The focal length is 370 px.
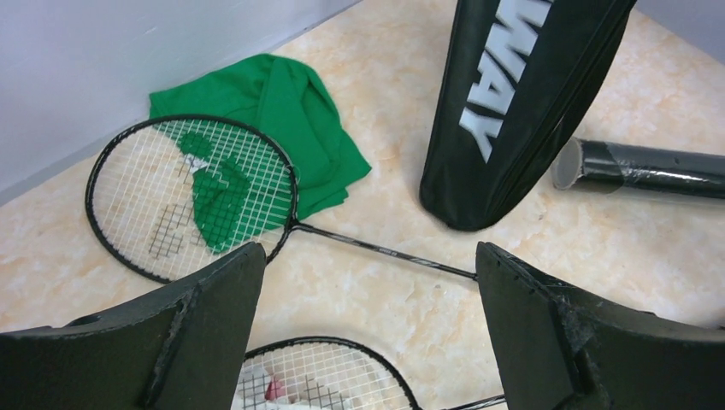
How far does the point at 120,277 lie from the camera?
40.8 cm

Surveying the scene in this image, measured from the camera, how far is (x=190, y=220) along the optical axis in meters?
0.432

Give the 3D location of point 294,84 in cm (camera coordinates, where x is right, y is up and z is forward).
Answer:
(-9.6, 15.7, 47.9)

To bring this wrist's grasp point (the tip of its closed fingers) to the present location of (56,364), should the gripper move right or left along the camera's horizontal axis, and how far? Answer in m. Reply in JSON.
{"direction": "left", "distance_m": 0.044}

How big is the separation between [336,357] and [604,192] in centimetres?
37.7

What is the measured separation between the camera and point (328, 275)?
423mm

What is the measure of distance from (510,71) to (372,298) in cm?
26.9

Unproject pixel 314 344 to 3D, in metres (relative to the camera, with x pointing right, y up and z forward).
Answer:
(-0.058, -0.148, 0.391)

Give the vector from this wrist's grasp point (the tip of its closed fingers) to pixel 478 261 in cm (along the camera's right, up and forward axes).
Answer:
(4.4, -0.4, -0.1)

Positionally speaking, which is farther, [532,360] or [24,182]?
[24,182]

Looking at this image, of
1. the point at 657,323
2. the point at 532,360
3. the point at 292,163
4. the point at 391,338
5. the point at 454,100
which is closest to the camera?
the point at 657,323

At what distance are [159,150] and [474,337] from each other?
448 millimetres

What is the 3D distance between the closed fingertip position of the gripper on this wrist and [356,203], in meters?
0.312

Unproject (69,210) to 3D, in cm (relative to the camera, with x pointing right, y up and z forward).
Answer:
(-35.6, -0.7, 43.5)

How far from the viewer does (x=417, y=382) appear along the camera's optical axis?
383mm

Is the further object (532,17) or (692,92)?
(692,92)

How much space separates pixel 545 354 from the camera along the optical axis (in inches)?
3.56

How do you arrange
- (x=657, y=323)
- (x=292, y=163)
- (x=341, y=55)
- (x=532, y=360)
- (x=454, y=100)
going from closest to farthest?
(x=657, y=323) → (x=532, y=360) → (x=454, y=100) → (x=292, y=163) → (x=341, y=55)

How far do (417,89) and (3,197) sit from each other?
54.7 centimetres

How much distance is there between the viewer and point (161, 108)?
1.592 feet

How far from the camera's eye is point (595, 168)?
0.429m

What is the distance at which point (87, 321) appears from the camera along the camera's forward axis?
0.075 meters

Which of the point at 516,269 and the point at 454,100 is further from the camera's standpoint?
the point at 454,100

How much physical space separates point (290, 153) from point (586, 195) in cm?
38.7

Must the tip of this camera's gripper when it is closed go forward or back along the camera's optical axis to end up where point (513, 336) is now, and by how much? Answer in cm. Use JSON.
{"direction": "back", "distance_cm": 3.9}

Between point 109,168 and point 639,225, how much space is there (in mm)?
678

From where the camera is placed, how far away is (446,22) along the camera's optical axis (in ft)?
1.968
